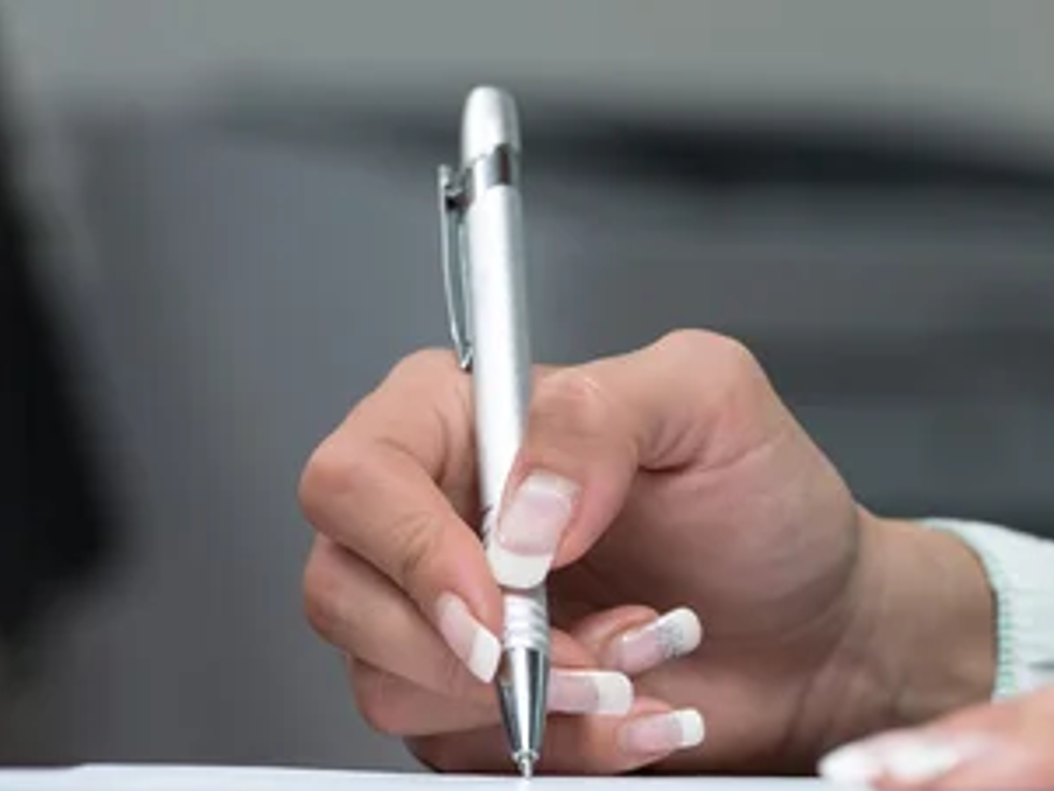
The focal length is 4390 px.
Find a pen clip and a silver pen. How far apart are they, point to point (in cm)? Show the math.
Pen clip: pixel (456, 232), depth ~ 89.4 cm
Silver pen: pixel (495, 369), depth ~ 86.3 cm
Offset across the image ~ 3.2 cm
Depth offset = 89.4 - 86.3 = 3.1 cm
Distance = sqrt(offset across the image**2 + depth offset**2) = sqrt(3.2**2 + 3.1**2) = 4.5 cm
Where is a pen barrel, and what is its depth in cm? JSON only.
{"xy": [498, 337], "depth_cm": 86.3}
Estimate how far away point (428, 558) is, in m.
0.846
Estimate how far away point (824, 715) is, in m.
0.966
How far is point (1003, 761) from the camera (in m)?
0.729
